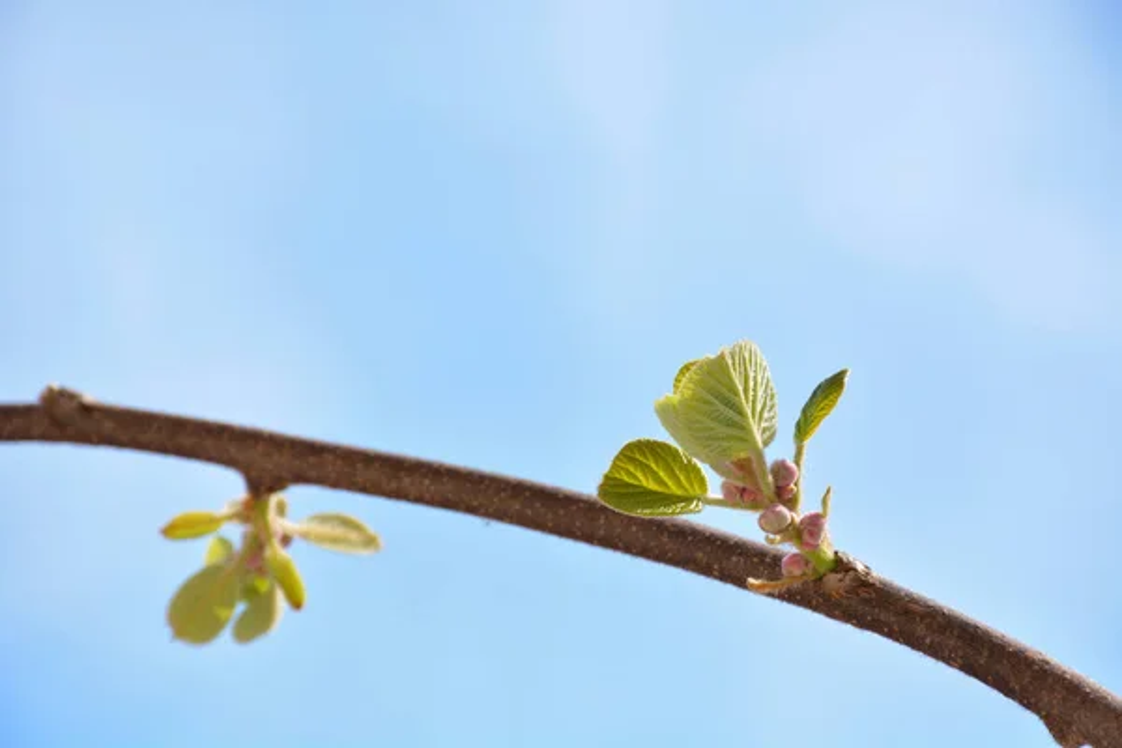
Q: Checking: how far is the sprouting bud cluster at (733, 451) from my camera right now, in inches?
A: 14.1 in
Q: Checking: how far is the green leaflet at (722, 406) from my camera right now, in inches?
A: 14.2 in
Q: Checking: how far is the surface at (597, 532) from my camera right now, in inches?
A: 14.4 in
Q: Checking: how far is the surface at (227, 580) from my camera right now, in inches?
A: 16.5 in
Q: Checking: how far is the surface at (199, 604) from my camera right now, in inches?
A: 16.5 in
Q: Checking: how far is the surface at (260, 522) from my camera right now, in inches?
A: 15.9 in
